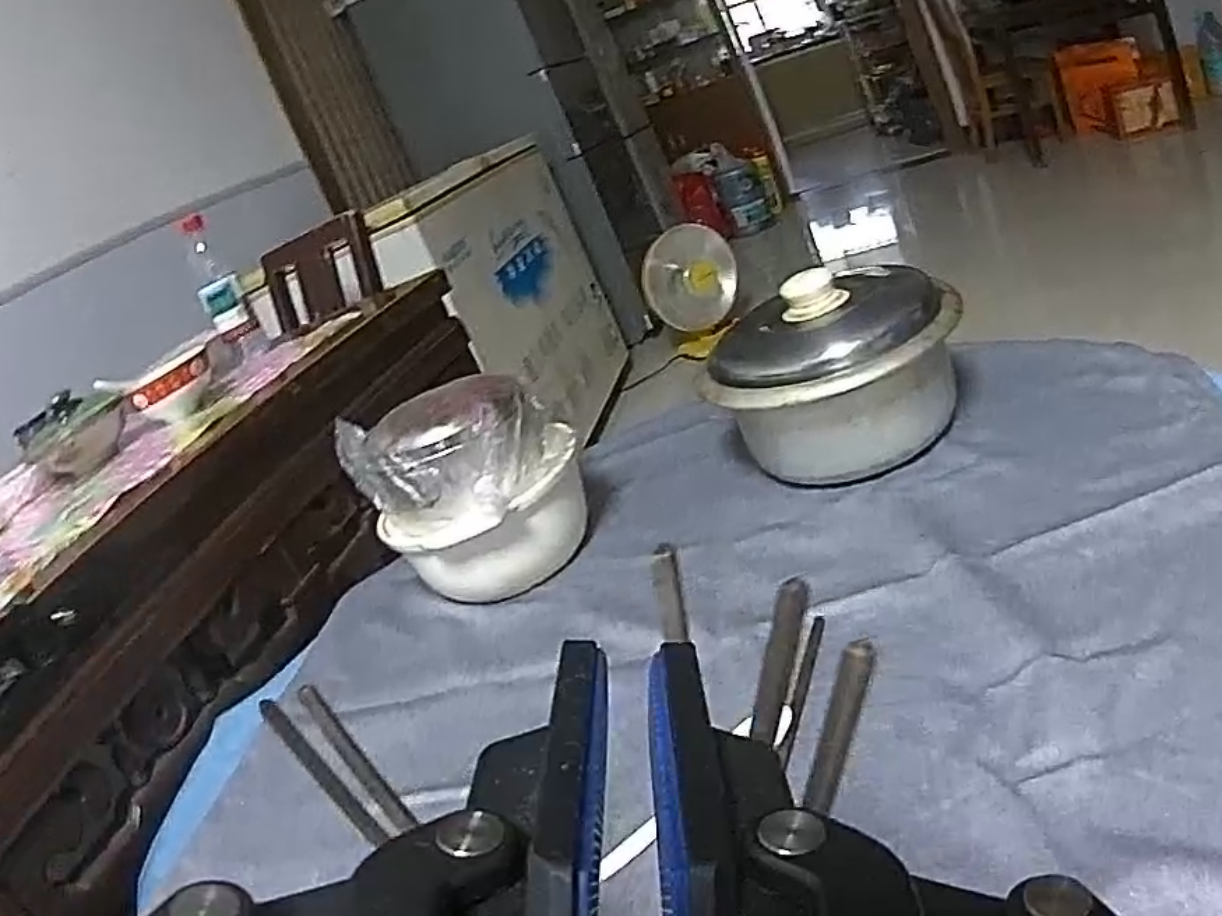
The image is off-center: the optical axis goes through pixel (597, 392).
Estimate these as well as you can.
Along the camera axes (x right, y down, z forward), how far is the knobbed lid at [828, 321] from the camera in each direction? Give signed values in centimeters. (15.7, -8.8, 61.8)
